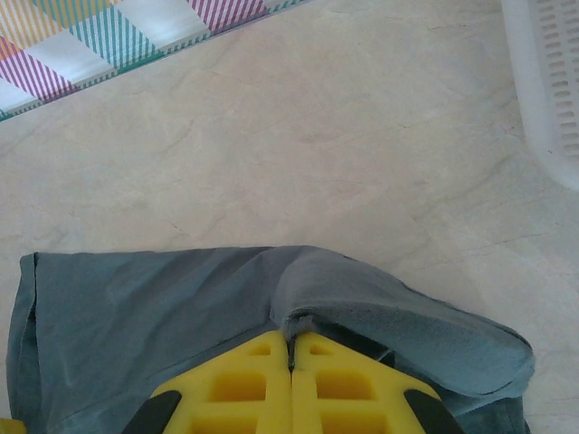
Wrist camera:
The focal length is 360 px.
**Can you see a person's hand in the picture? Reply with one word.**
No

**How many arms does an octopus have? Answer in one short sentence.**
An octopus has eight arms.

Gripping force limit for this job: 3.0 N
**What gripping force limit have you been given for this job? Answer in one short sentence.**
My gripping force limit is 3.0 N.

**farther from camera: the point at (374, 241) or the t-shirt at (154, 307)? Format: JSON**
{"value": "t-shirt at (154, 307)"}

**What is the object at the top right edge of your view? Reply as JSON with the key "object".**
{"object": "white plastic basket"}

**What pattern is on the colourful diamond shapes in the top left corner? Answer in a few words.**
Thin stripes

